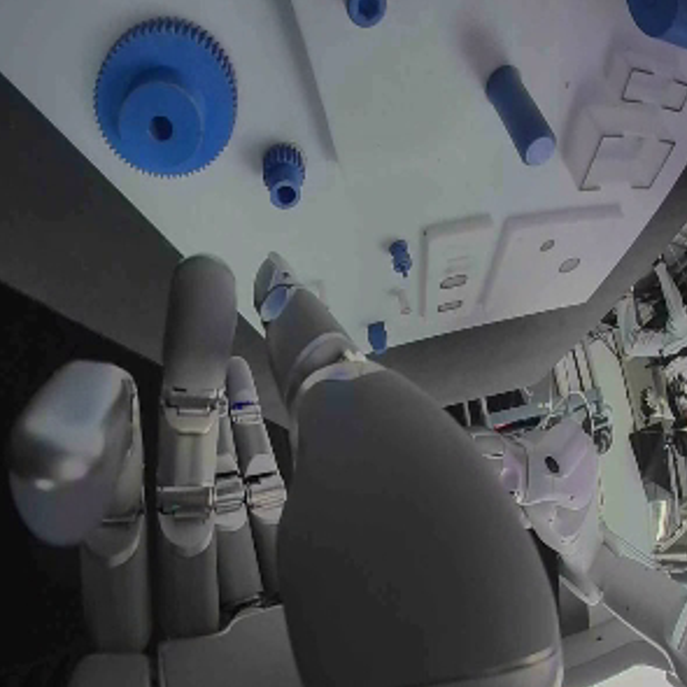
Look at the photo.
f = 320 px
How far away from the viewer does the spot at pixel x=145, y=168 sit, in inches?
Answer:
4.6
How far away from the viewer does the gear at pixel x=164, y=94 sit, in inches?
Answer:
3.7
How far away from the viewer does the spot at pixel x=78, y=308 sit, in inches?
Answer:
7.8
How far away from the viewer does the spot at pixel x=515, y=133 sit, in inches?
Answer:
4.3
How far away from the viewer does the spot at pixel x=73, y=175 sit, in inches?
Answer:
4.8
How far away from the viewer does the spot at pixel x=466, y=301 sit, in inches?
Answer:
11.6
